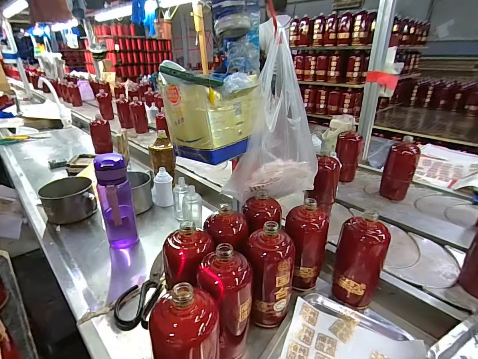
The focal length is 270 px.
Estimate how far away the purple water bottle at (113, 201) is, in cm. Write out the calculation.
Endpoints: (108, 153), (123, 248)
Physical size: about 22.5 cm
Apparent size = sqrt((123 - 108)^2 + (248 - 153)^2) = 96 px
Depth = focal length * physical size / apparent size = 270 * 22.5 / 96 = 63.3 cm
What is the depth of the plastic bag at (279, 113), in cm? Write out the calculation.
Endpoints: (283, 28), (227, 195)
Physical size: about 35.3 cm
Apparent size = sqrt((283 - 227)^2 + (195 - 28)^2) = 176 px
Depth = focal length * physical size / apparent size = 270 * 35.3 / 176 = 54.2 cm
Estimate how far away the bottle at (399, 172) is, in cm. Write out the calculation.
Endpoints: (410, 136), (390, 200)
Physical size: about 21.1 cm
Apparent size = sqrt((410 - 390)^2 + (200 - 136)^2) = 67 px
Depth = focal length * physical size / apparent size = 270 * 21.1 / 67 = 85.0 cm
